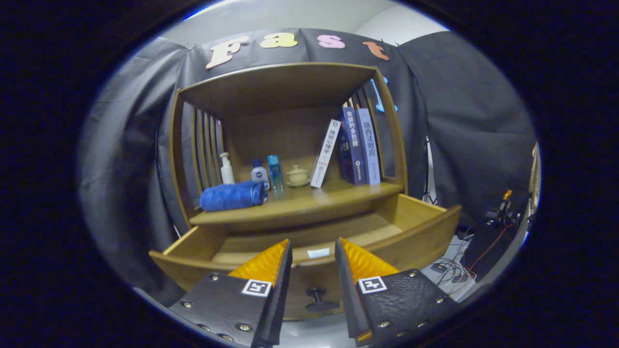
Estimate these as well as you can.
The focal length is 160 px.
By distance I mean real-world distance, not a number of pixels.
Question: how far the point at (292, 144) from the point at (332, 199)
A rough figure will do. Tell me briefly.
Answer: About 383 millimetres, straight-line.

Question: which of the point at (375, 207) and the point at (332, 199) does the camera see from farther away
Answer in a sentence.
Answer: The point at (375, 207) is further away.

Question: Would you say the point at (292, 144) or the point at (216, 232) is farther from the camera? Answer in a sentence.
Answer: My answer is the point at (292, 144).

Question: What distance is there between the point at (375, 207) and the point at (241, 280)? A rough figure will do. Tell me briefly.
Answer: 457 millimetres or so.

